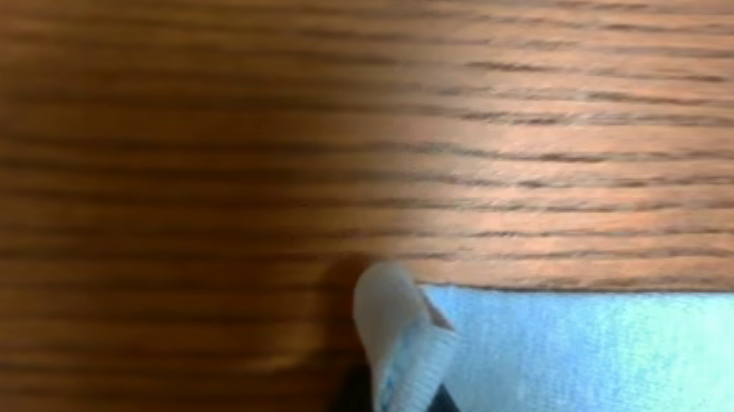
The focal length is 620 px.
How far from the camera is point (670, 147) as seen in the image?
10.0 centimetres

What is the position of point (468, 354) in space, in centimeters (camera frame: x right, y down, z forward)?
(1.7, 2.4, 10.0)

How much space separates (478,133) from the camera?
9.9 cm

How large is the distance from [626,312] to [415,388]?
0.138 feet

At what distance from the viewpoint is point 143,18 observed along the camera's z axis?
0.320 ft

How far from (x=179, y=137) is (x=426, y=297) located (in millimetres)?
46

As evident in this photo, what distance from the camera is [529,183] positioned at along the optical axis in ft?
0.327

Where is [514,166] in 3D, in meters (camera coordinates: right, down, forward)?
(0.024, -0.007, 0.099)

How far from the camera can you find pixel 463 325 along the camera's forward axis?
10.0cm

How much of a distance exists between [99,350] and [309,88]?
0.053 metres

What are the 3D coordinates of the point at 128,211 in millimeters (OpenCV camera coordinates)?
(-37, 1, 99)

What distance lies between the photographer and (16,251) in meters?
0.099

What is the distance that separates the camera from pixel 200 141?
9.8 cm

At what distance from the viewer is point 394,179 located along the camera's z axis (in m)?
0.099

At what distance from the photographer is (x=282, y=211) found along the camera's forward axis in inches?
3.90

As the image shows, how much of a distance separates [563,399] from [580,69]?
0.055m

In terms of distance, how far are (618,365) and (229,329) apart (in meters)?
0.064

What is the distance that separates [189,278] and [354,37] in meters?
0.046
